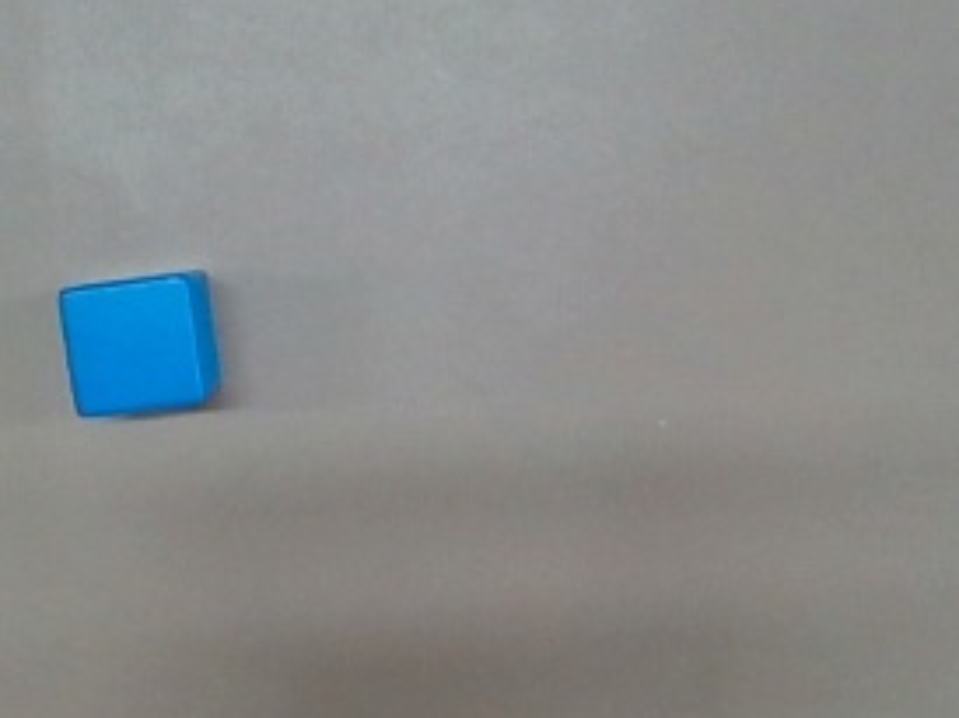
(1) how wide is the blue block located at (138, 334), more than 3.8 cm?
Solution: yep
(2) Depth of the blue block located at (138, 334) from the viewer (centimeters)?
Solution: 51.2 cm
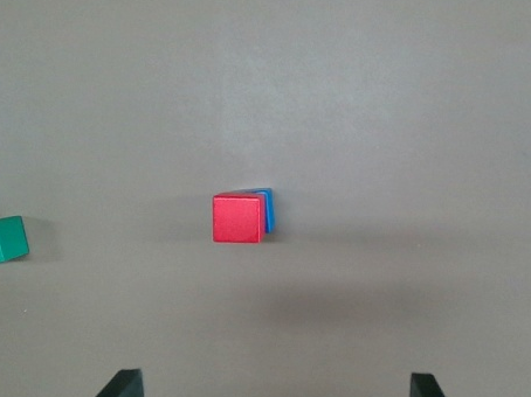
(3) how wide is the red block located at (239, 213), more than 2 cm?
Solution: yep
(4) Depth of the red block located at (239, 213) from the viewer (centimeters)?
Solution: 46.6 cm
